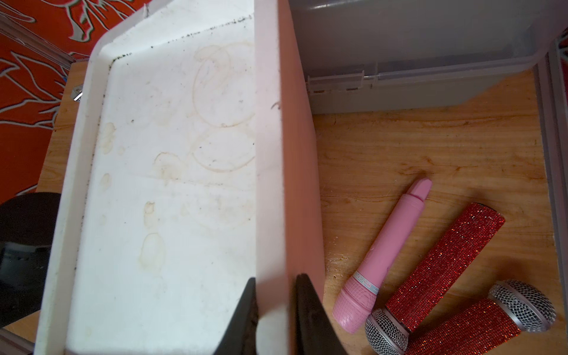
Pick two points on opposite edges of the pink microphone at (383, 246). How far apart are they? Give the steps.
Physical size ≈ 22.9 cm
Edge pixels: (342, 327), (417, 180)
Size in pixels = sqrt((417 - 342)^2 + (327 - 180)^2) = 165 px
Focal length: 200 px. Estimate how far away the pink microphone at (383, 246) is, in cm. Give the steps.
Depth = focal length * physical size / size in pixels = 200 * 22.9 / 165 = 27.8 cm
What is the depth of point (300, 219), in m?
0.108
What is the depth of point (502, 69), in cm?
22.0
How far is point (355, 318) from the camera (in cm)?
27.7
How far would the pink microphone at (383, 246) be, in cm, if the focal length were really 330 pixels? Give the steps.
Depth = focal length * physical size / size in pixels = 330 * 22.9 / 165 = 45.8 cm
